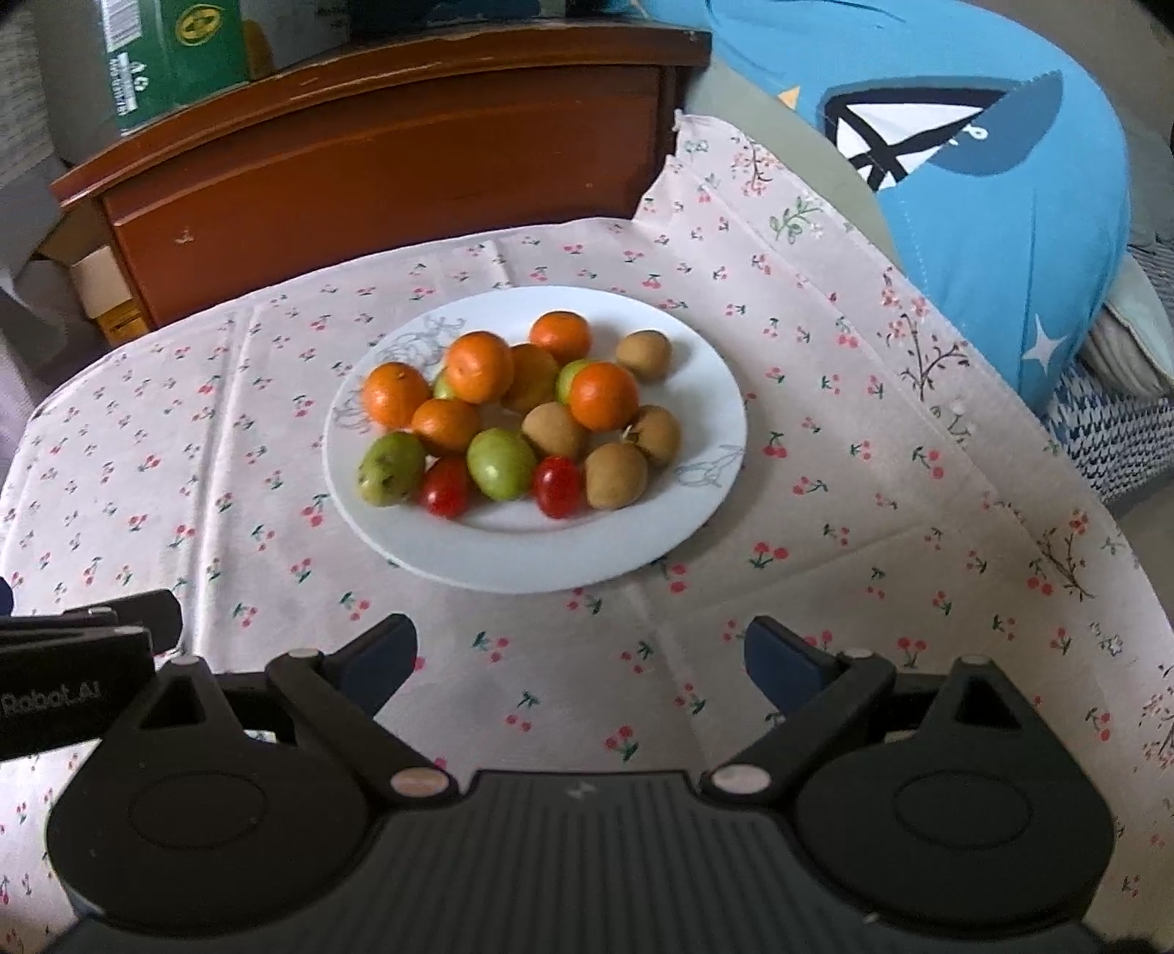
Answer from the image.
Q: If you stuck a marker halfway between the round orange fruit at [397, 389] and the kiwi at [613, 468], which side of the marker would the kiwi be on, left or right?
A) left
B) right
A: B
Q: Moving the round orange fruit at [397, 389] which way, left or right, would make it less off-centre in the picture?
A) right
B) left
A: A
